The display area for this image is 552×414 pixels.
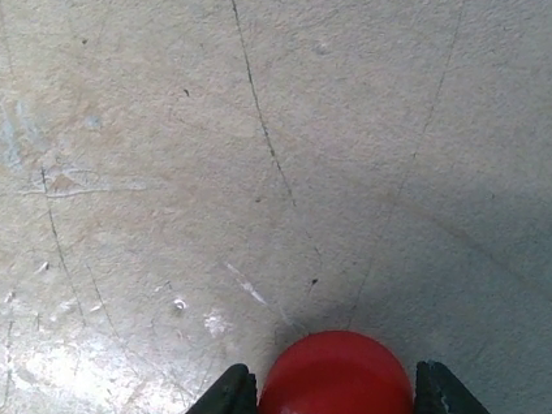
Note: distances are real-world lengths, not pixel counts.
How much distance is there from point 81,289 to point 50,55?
0.049 m

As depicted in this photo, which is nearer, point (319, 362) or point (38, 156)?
point (319, 362)

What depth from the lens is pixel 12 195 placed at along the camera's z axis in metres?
0.113

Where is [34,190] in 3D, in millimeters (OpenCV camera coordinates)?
(-50, -3, 112)

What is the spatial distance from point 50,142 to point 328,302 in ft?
0.219

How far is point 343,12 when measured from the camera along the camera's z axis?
101 mm

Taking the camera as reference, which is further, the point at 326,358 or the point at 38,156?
the point at 38,156

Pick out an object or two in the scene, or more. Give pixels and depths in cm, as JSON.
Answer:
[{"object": "table", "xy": [303, 103], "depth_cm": 10.2}]

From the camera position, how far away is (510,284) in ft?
0.313

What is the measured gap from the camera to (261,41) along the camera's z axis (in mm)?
104

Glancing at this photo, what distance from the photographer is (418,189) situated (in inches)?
3.88

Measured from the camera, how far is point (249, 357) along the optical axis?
104 millimetres

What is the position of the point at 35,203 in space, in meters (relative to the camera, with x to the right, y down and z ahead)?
(-0.050, -0.001, 0.112)

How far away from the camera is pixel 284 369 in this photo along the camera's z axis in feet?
0.298

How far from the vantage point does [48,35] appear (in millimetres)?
112

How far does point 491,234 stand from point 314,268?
36 millimetres

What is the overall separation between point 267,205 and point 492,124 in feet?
0.155
